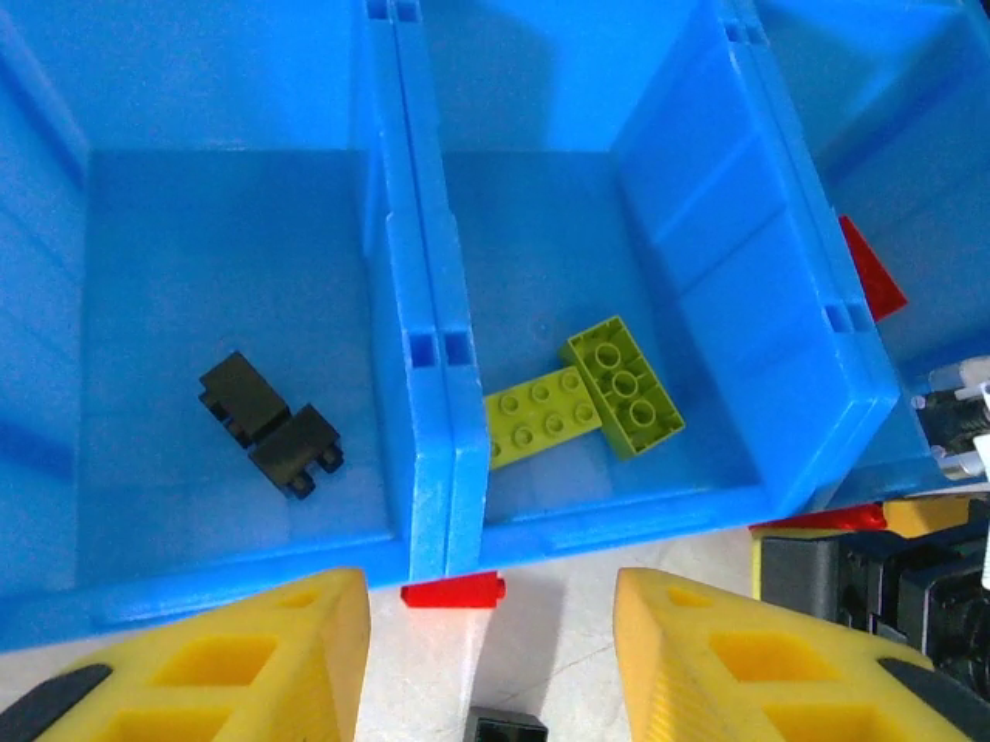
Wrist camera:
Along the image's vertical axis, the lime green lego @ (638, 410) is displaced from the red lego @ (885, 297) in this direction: down.
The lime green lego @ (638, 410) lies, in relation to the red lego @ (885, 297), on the left side of it in the image.
